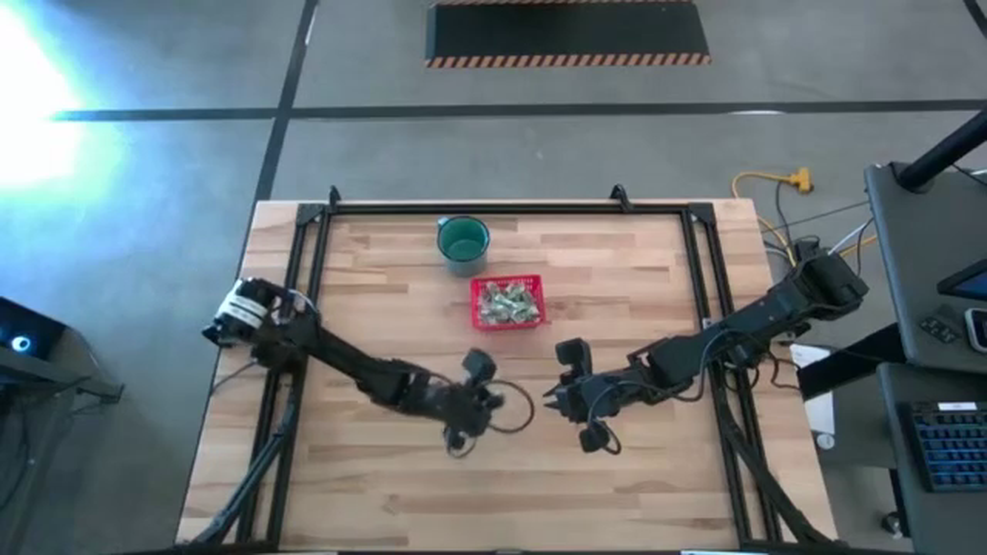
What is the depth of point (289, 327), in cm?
67.8
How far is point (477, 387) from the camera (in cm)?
89.0
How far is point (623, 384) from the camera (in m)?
0.69
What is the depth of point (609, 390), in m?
0.70
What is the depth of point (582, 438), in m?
0.81
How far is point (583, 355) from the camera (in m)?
0.85
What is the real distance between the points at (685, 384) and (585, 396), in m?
0.15
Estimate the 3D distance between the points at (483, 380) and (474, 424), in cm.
7.9
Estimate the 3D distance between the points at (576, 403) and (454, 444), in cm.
26.5
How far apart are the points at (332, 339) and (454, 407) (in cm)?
21.5
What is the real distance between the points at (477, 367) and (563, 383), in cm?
15.6
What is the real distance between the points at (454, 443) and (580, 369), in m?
0.27
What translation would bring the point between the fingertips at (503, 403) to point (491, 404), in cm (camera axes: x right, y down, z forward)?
-2.4, -0.2, -2.1
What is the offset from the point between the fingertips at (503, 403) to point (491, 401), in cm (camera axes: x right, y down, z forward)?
-2.4, -1.2, -3.5
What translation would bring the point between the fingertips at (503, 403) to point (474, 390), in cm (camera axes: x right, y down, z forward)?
-5.5, -3.9, -6.4
